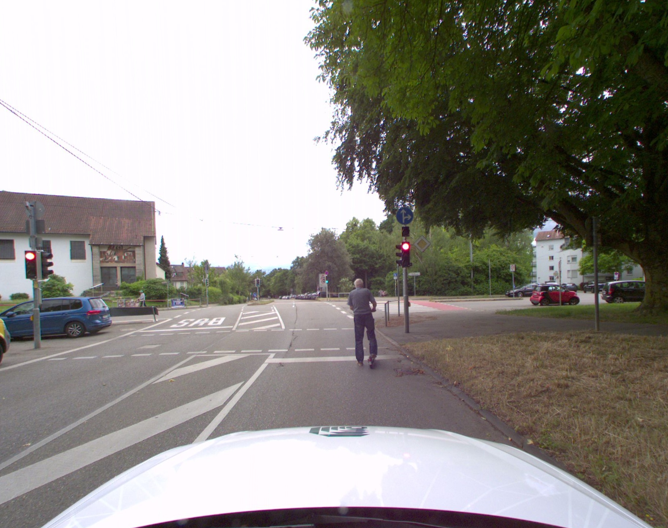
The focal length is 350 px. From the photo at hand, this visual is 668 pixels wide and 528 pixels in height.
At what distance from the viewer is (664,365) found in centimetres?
479

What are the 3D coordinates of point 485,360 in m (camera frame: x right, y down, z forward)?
(2.53, 1.60, 5.78)

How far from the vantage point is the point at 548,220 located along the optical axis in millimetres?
17050

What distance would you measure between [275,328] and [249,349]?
510 cm

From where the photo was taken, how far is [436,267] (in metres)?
42.3

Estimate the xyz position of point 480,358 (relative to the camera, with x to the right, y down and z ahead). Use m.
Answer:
(2.60, 1.66, 6.16)

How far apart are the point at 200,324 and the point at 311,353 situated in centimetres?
993

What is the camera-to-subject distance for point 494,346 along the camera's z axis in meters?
6.96

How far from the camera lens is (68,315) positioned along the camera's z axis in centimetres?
1362

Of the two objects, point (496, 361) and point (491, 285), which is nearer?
point (496, 361)

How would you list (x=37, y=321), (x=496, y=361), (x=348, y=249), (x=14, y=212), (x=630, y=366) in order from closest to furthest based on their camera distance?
(x=630, y=366) → (x=496, y=361) → (x=37, y=321) → (x=14, y=212) → (x=348, y=249)

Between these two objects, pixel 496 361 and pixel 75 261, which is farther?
pixel 75 261

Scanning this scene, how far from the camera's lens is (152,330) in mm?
15437

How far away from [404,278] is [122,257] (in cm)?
3348

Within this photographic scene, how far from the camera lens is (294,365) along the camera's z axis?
7350 mm

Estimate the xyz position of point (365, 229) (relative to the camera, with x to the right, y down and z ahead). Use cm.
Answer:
(634, -666, 7124)

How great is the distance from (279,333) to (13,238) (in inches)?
1709

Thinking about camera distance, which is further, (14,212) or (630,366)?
(14,212)

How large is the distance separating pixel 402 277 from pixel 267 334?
3353cm

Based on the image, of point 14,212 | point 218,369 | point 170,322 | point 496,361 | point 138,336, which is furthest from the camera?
point 14,212

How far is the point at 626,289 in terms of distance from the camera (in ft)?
76.7

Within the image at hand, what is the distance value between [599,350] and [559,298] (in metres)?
21.6

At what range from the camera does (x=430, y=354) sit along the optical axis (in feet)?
22.9
